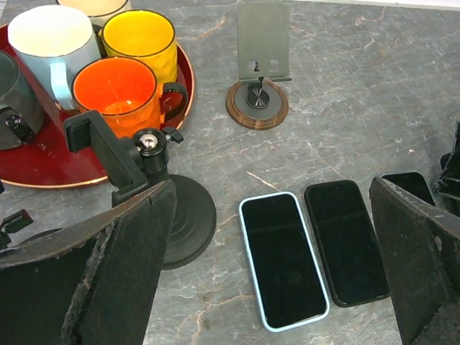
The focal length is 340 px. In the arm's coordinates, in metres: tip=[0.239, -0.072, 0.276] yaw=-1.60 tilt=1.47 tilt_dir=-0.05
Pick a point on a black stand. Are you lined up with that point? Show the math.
Black stand: pixel (135, 163)
Spot straight below the gripper: (232, 296)
Offset right in the image ≈ -0.083 m
Offset up in the image ≈ 0.054 m
Image right, in the arm's axes = (cos(yaw), sin(yaw)) = (cos(-1.60), sin(-1.60)) = (-0.029, -1.000)
Image up, in the arm's axes = (-sin(yaw), cos(yaw)) = (1.000, -0.029)
Move = offset right × image right + offset up × image up = -0.083 × (-0.029, -1.000) + 0.054 × (1.000, -0.029) = (0.056, 0.081) m
Target = tip + move = (0.239, -0.072) + (0.056, 0.081) = (0.295, 0.009) m
Length of the move = √(0.056² + 0.081²) = 0.098 m
Lined up (within 0.02 m)? 0.098 ≥ 0.02, so no
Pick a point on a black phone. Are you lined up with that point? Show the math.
Black phone: pixel (342, 226)
Spot straight below the gripper: (232, 296)
Offset right in the image ≈ 0.131 m
Offset up in the image ≈ 0.083 m
Image right, in the arm's axes = (cos(yaw), sin(yaw)) = (cos(-1.60), sin(-1.60)) = (-0.029, -1.000)
Image up, in the arm's axes = (-sin(yaw), cos(yaw)) = (1.000, -0.029)
Move = offset right × image right + offset up × image up = 0.131 × (-0.029, -1.000) + 0.083 × (1.000, -0.029) = (0.079, -0.133) m
Target = tip + move = (0.239, -0.072) + (0.079, -0.133) = (0.318, -0.205) m
Length of the move = √(0.079² + (-0.133)²) = 0.155 m
Lined up (within 0.02 m)? 0.155 ≥ 0.02, so no
